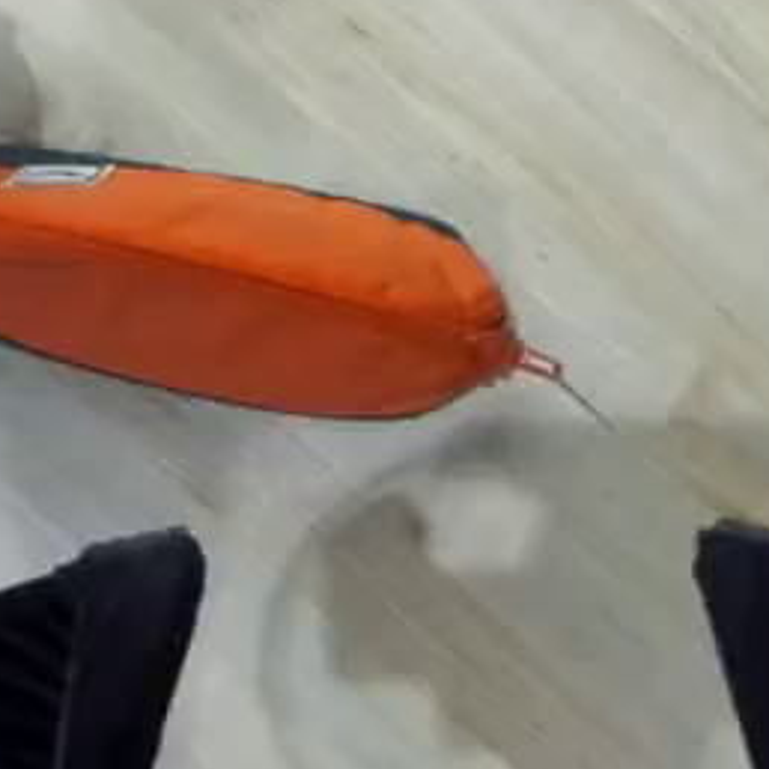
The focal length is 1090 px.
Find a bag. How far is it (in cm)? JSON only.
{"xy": [195, 269], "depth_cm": 36.4}
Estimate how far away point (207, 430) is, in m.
0.453
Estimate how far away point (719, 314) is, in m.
0.448
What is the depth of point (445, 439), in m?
0.451
